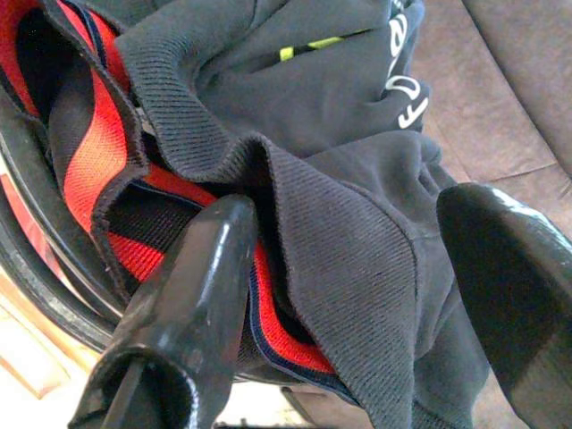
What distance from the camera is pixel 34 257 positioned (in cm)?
17.1

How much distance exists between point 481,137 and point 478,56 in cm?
17.8

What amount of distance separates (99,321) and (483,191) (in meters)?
0.166

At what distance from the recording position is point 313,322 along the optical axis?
3.74 inches

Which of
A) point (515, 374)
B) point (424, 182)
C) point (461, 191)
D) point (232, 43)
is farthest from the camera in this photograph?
point (424, 182)

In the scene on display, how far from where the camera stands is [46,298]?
172 mm

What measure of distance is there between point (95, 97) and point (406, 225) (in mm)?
98

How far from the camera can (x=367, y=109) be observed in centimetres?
18.5

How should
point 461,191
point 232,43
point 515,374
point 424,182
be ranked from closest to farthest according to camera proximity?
point 515,374
point 461,191
point 232,43
point 424,182

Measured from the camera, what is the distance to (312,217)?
0.099m

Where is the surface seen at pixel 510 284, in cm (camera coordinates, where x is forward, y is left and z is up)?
(7.0, -4.4, -1.5)

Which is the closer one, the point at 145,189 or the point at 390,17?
the point at 145,189

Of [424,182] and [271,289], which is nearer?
[271,289]

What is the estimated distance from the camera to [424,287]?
120mm

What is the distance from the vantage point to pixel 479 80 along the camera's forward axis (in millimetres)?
816

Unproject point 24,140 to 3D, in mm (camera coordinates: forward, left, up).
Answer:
(101, 73, 19)

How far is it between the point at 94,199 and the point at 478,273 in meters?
0.091

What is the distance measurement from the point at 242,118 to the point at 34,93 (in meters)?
0.069

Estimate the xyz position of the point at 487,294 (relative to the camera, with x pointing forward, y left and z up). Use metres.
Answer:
(0.079, -0.044, -0.019)

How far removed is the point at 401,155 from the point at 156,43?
0.112 m

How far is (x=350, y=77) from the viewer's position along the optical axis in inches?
6.86

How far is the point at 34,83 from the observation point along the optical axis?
10.4 centimetres

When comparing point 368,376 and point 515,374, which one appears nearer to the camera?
point 515,374
